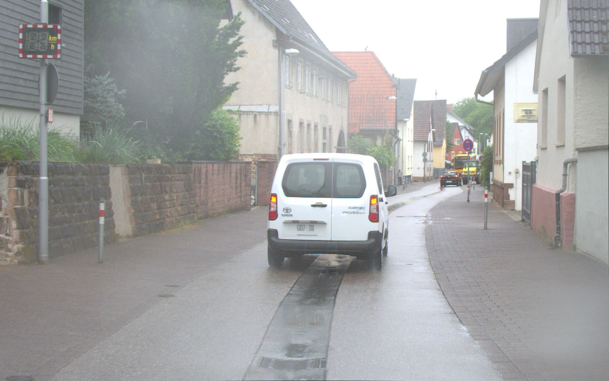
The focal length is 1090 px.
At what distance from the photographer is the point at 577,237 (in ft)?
64.2

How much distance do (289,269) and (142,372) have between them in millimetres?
8505

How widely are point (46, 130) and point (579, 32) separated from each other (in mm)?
10185

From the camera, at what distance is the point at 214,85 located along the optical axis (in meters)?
25.3

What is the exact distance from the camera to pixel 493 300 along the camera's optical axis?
1305 centimetres

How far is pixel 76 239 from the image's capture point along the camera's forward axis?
1720 cm

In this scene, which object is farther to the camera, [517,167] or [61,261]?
[517,167]

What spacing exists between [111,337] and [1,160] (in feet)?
23.7

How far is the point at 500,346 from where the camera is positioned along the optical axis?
9750mm

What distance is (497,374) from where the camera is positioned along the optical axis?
27.5 ft

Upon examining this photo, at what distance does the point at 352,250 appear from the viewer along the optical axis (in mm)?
16017

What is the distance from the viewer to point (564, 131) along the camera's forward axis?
74.5ft

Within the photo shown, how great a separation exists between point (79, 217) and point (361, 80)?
4962cm

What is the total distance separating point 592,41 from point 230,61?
931cm

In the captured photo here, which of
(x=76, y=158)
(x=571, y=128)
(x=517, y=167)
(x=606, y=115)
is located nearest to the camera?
(x=76, y=158)

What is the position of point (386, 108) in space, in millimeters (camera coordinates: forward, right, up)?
(77285, 5990, 5492)

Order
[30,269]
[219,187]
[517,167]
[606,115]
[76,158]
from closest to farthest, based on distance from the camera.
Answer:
[30,269] < [76,158] < [606,115] < [219,187] < [517,167]

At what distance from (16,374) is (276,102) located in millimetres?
38050

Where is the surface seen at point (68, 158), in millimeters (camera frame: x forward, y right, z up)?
(17844, -3834, 452)

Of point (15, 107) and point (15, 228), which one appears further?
point (15, 107)

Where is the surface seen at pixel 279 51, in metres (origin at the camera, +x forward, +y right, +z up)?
(45.63, -0.95, 5.63)

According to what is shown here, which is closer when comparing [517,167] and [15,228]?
[15,228]

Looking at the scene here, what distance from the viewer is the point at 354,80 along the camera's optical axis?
213 feet
